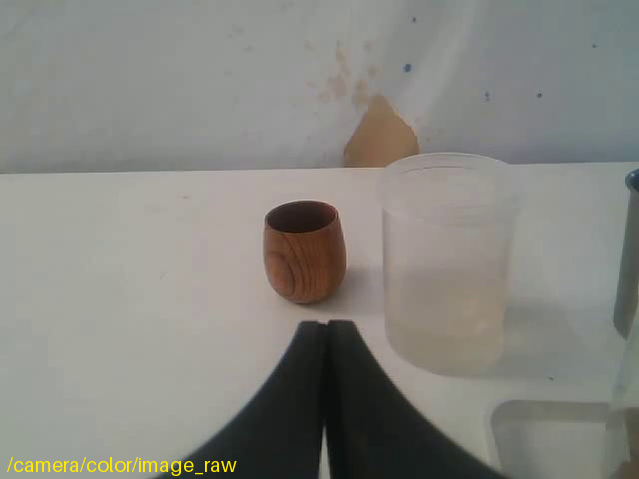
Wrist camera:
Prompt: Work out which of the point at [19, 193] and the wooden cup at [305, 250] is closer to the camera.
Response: the wooden cup at [305, 250]

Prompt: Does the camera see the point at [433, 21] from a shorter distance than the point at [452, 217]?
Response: no

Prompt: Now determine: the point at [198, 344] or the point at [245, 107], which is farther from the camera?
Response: the point at [245, 107]

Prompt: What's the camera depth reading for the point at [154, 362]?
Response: 394mm

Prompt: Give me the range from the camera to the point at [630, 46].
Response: 605mm

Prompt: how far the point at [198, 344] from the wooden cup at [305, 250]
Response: 117mm

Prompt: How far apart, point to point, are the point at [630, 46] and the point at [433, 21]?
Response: 241mm

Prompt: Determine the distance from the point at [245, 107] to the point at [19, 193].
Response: 335mm

